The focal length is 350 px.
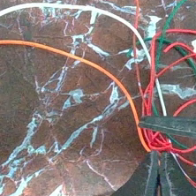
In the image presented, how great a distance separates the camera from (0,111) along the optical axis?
196mm

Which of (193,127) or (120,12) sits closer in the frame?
(193,127)

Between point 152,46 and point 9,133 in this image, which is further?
point 152,46

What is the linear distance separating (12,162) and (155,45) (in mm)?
113

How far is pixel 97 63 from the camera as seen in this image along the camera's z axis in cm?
21.4

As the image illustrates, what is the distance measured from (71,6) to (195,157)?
124mm

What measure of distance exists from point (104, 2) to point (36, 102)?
0.244ft

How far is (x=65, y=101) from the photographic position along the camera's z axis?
206 millimetres

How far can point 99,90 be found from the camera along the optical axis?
0.696ft

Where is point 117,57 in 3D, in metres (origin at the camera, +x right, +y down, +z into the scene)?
(0.013, -0.025, 0.217)

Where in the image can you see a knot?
(161, 138)

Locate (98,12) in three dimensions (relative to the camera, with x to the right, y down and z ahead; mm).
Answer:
(1, -52, 217)

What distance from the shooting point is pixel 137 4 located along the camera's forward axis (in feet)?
0.738

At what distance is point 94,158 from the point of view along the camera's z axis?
207 mm

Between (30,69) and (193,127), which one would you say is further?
(30,69)

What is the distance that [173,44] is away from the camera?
0.751ft

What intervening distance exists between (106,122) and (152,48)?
0.057m

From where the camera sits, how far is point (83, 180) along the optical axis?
0.204m
